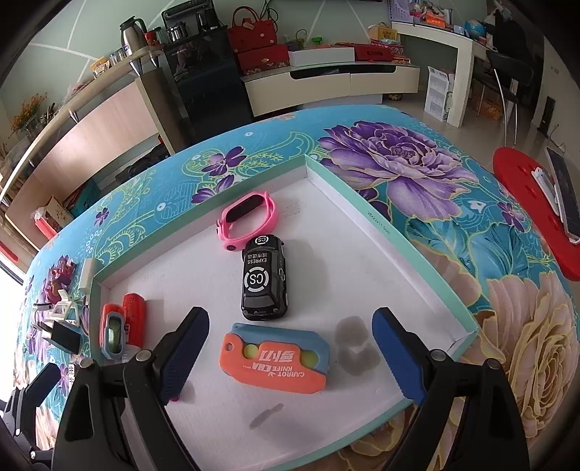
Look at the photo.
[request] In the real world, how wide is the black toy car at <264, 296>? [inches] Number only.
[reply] 1.3
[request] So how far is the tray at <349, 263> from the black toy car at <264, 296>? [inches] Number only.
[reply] 3.0
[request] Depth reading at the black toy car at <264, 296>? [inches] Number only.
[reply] 5.7
